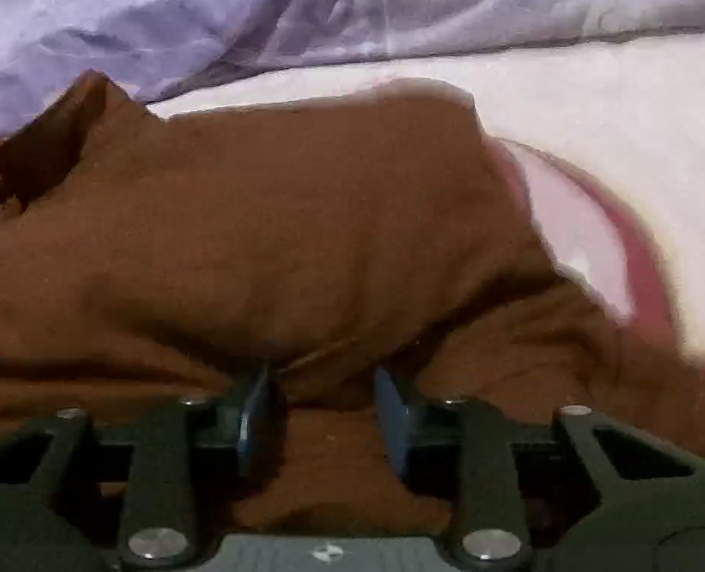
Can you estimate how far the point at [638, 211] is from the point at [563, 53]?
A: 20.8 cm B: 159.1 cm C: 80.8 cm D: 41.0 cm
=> A
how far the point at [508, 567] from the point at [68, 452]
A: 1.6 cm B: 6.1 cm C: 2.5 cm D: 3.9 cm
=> B
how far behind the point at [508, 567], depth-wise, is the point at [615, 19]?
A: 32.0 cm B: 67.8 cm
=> A
